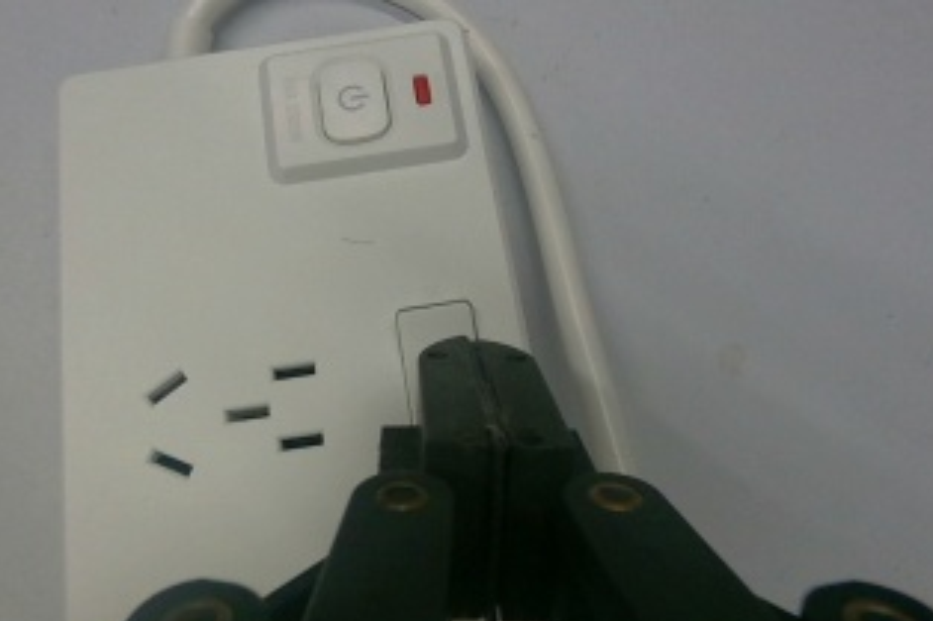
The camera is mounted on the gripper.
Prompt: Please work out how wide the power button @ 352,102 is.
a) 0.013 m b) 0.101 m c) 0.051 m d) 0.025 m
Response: a) 0.013 m

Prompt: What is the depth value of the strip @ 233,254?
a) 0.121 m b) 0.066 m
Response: a) 0.121 m

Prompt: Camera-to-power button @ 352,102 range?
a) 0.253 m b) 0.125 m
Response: b) 0.125 m

